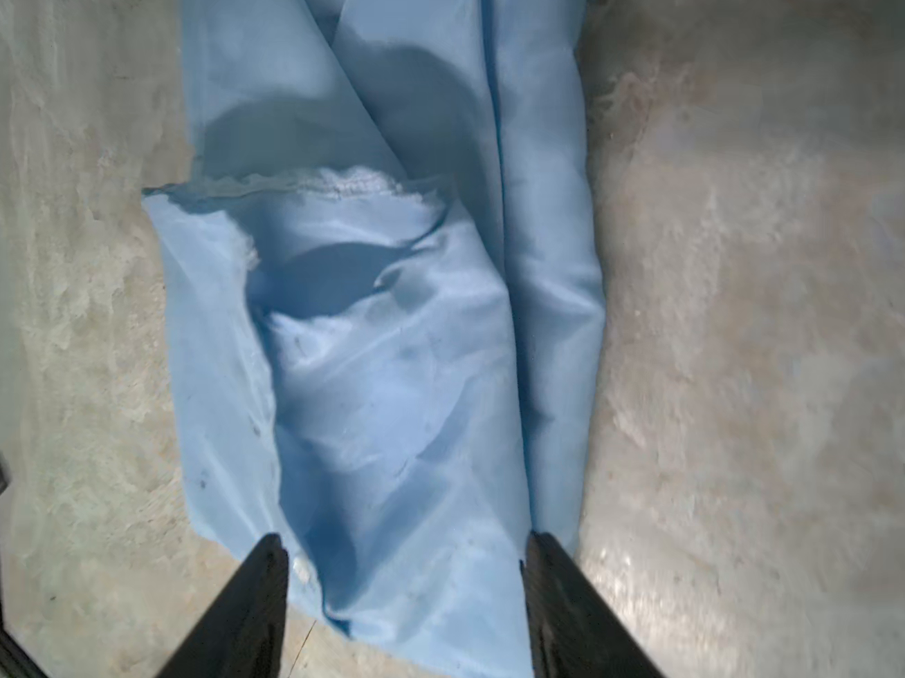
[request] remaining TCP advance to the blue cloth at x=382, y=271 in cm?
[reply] 9.1 centimeters
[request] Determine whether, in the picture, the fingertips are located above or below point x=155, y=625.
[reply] above
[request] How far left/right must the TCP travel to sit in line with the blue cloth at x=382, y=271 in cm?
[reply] left: 0.5 centimeters
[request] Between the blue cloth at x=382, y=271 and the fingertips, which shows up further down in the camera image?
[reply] the fingertips
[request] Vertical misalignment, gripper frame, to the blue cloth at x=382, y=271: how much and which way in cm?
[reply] up: 1.9 centimeters
